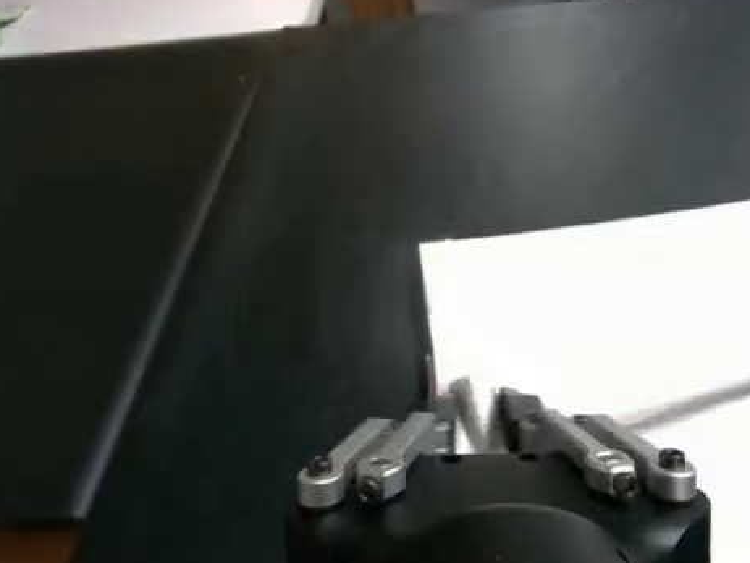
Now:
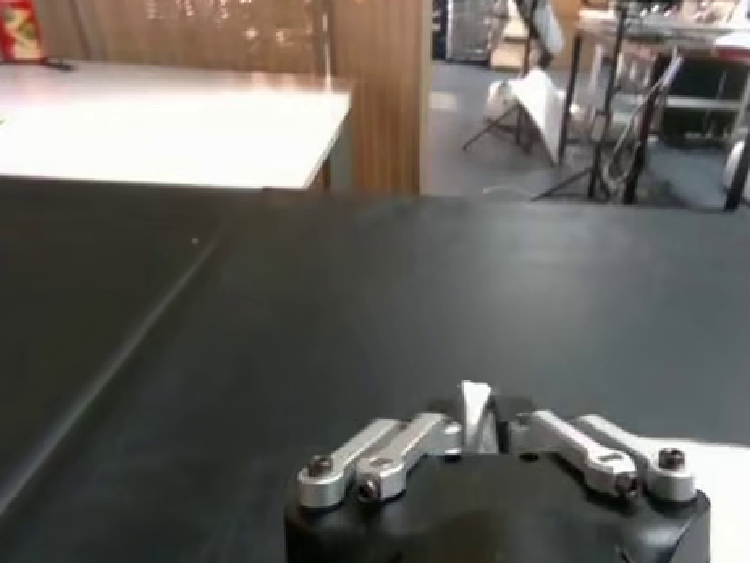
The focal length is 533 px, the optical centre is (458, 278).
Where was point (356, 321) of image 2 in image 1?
[387, 117]
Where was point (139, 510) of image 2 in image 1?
[275, 239]
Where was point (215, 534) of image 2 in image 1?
[328, 244]
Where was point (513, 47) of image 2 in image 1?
out of view
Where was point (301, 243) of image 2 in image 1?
[329, 68]
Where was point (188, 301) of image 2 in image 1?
[256, 122]
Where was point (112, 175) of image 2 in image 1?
[149, 39]
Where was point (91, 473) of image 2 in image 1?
[236, 226]
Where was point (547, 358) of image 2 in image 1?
[537, 122]
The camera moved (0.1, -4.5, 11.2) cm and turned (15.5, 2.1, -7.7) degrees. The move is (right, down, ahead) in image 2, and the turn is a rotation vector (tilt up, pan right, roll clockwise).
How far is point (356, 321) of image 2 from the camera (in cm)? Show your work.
Match in image 1: (387, 117)
Lens distortion: small
Without the rotation = (387, 117) rotated by (-15.5, -2.1, 7.7) degrees = (383, 256)
Parallax in y = 256 - 321 = -65 px
Pixels from centre = 256 - 278 = -22 px
Depth = (focal length * move down - pixels from centre * move ahead) / parallax = (533 * (-4.5) - (-22) * 11.2) / (-65) = (-2398.5 - (-246.4)) / (-65) = -2152.1 / (-65) = 33.1 cm
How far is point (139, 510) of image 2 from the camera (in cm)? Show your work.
Match in image 1: (275, 239)
Lens distortion: small
Without the rotation = (275, 239) rotated by (-15.5, -2.1, 7.7) degrees = (248, 358)
Parallax in y = 358 - 510 = -152 px
Pixels from centre = 358 - 278 = 80 px
Depth = (focal length * move down - pixels from centre * move ahead) / parallax = (533 * (-4.5) - 80 * 11.2) / (-152) = (-2398.5 - 896) / (-152) = -3294.5 / (-152) = 21.7 cm
